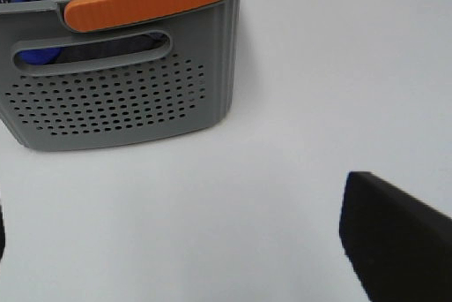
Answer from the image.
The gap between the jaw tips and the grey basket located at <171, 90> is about 26.1 cm.
